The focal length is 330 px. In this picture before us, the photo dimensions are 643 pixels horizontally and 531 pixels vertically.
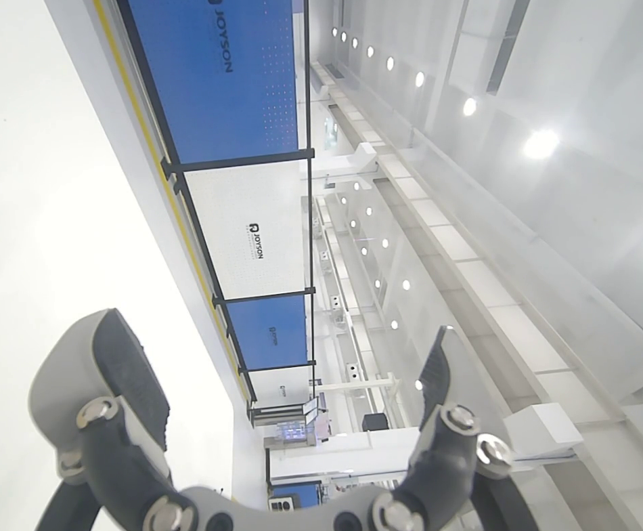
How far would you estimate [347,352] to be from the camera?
585.5 centimetres

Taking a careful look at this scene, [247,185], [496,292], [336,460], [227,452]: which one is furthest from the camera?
[496,292]

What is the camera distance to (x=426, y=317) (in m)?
4.97

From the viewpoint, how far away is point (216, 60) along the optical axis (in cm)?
196.6

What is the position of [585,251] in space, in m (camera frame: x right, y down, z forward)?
(2.269, -0.104, 2.960)

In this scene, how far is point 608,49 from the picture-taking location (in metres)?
2.72

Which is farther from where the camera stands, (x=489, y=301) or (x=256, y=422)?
(x=489, y=301)

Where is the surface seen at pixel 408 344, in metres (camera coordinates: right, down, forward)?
(1.484, 1.367, 5.364)

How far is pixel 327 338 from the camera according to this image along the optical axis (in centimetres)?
597.6

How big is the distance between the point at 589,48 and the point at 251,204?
2997 mm

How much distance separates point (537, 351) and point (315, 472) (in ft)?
8.87

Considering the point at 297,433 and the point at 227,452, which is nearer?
the point at 227,452

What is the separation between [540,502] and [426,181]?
14.009 feet

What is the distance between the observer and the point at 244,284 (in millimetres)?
2513

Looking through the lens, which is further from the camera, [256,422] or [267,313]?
[256,422]

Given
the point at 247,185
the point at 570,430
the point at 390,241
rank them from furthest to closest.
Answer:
1. the point at 390,241
2. the point at 570,430
3. the point at 247,185

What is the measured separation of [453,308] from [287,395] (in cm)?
255.0

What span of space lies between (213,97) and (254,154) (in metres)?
0.43

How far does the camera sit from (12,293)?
20.8 cm

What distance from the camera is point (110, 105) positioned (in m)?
1.60

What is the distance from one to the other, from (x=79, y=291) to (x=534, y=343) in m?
3.95

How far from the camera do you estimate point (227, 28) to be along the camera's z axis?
188.5 cm

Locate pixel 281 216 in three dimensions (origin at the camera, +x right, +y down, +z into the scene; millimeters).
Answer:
(-288, -345, 2256)
